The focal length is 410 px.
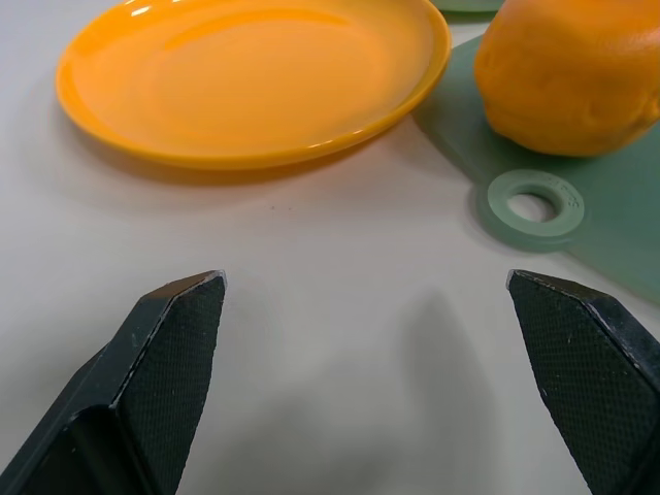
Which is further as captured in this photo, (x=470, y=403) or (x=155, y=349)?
(x=470, y=403)

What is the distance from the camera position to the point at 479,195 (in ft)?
0.538

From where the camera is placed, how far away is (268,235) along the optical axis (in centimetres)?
16.0

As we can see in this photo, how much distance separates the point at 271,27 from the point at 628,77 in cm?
20.4

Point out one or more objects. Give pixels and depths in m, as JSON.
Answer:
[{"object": "orange ball", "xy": [573, 71], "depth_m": 0.135}]

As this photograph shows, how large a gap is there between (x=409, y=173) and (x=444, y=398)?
0.097 metres

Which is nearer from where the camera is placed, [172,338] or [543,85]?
[172,338]

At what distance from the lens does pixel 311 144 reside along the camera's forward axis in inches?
6.55

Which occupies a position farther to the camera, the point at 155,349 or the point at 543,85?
the point at 543,85

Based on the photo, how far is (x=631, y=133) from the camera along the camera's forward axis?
14.8 centimetres

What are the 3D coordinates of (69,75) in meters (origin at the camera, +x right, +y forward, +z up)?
(-0.137, 0.210, 0.091)

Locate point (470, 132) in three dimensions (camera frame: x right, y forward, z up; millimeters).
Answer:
(65, 188, 54)

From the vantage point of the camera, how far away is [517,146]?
18.0 cm

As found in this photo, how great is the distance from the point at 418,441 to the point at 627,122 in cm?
13.0

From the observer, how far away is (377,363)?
125mm

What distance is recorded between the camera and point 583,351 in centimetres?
7.3

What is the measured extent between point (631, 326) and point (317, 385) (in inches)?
3.18

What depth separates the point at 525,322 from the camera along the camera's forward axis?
0.095 m
